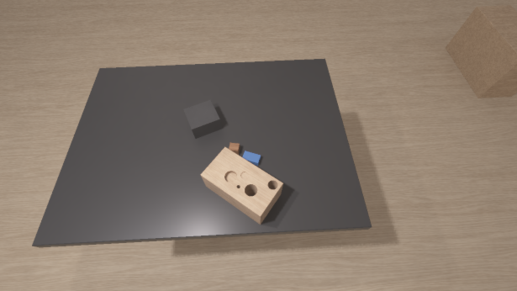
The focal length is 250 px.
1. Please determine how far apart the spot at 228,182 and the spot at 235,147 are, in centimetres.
13.2 cm.
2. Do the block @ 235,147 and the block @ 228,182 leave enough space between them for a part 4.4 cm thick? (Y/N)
N.
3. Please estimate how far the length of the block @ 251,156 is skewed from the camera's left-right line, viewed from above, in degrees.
18 degrees.
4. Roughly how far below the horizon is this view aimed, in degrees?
59 degrees.
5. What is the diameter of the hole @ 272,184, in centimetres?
2.5 cm.
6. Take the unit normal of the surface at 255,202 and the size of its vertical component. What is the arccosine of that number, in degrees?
0 degrees.
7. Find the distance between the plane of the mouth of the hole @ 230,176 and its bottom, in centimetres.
1.3 cm.
